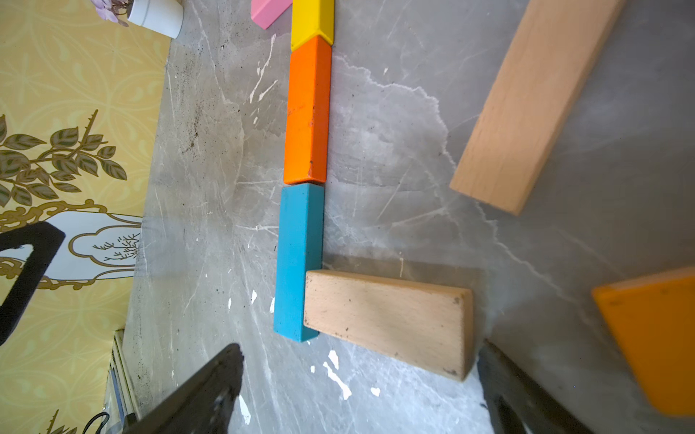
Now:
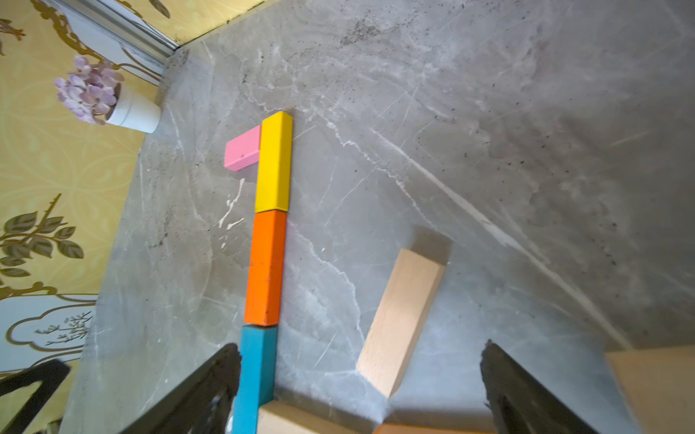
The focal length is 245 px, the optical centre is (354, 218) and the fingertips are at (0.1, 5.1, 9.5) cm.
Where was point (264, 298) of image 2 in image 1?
[307, 146]
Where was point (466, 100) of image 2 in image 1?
out of view
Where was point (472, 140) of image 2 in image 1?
out of view
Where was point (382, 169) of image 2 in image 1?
out of view
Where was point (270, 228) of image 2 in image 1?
[312, 62]
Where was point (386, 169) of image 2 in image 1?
out of view
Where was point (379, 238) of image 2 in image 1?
[481, 15]
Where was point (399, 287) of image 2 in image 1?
[535, 40]
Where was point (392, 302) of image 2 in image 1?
[522, 68]
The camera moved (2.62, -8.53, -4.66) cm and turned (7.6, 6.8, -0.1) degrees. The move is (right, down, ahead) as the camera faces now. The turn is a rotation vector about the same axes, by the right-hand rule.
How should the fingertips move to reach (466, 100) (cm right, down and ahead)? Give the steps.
In image 1: out of view, so can't triangulate
Estimated depth ~ 16.2 cm
Right of the camera ~ 7.4 cm
Down from the camera ~ -7.3 cm
Offset = (right, down, depth) - fingertips = (7.4, -7.3, 16.2) - (0.1, 5.1, 9.5) = (7.3, -12.4, 6.7) cm
Would the fingertips close on that exact spot? no
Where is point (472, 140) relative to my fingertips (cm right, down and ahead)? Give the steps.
In image 1: out of view, so can't triangulate
Estimated depth ~ 15.6 cm
Right of the camera ~ 7.5 cm
Down from the camera ~ -4.6 cm
Offset = (right, down, depth) - fingertips = (7.5, -4.6, 15.6) - (0.1, 5.1, 9.5) = (7.4, -9.7, 6.1) cm
Would the fingertips close on that exact spot? no
